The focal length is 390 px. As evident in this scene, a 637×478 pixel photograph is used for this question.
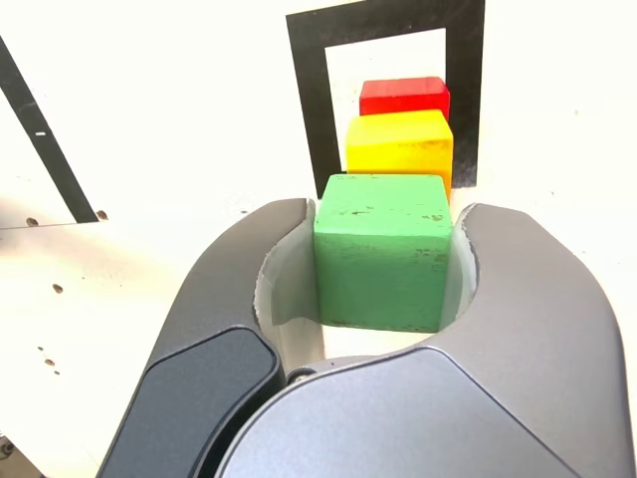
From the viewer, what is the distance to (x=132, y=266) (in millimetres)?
306

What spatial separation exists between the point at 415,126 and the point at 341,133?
3.01 inches

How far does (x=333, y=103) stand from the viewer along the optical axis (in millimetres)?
214

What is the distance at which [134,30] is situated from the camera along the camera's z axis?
0.211 m

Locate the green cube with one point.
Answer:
(383,261)

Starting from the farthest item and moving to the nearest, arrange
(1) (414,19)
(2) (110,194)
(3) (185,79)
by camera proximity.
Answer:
(2) (110,194) → (3) (185,79) → (1) (414,19)

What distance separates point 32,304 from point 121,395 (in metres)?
0.131

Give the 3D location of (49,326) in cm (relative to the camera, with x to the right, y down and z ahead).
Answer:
(-25.2, 8.2, 36.4)

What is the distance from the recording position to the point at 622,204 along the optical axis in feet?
0.705

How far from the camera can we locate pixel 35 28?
0.221 m

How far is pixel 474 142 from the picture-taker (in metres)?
0.212

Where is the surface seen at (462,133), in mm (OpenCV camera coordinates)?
(80, -58, 211)

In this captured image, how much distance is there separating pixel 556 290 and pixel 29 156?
32.0 cm

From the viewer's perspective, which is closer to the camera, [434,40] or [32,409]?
[434,40]

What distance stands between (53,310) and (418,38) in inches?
14.53

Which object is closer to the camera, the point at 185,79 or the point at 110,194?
the point at 185,79

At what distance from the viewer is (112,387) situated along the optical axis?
1.320ft

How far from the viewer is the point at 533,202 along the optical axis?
0.732 feet
